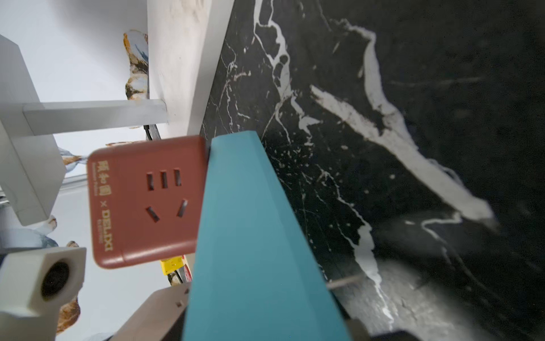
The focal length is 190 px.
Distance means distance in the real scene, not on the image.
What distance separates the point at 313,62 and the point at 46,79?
1.656ft

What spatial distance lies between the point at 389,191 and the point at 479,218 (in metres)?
0.026

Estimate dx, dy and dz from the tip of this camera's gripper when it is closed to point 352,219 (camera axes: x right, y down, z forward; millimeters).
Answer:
(44, -29, 1)

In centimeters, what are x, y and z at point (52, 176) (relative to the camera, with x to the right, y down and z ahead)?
(-23.7, 0.3, 21.2)

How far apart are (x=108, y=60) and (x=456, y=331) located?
0.528 meters

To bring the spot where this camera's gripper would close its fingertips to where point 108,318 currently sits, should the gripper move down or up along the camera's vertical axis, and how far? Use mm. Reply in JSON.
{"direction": "down", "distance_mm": 374}

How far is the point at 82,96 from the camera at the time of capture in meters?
0.404

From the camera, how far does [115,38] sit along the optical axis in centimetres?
32.8

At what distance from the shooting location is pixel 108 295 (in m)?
0.607

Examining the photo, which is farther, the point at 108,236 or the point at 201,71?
the point at 201,71

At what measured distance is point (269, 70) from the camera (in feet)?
0.394

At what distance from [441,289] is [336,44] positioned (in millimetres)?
102

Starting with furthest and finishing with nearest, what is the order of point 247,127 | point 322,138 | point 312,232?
point 247,127
point 312,232
point 322,138

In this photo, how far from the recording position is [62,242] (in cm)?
59.4

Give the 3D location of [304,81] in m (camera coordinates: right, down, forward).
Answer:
(0.021, -0.045, 0.100)

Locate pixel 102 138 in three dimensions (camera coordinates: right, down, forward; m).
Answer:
(-0.462, -0.090, 0.541)

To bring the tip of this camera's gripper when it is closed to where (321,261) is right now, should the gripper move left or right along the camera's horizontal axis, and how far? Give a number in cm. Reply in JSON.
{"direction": "right", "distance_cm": 3.5}

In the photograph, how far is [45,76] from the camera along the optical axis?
34.2 centimetres

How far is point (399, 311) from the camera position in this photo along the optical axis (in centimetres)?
8.7

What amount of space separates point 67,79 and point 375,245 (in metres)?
0.543

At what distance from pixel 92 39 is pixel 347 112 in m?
0.439

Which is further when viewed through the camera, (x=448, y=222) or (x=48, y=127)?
(x=48, y=127)

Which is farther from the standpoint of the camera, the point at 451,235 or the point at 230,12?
the point at 230,12

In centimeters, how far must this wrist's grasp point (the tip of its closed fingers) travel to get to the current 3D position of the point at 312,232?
4.2

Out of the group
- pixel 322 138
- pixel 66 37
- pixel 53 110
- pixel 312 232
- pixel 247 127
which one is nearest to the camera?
pixel 322 138

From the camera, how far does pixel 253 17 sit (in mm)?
121

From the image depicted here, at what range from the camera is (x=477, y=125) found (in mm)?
57
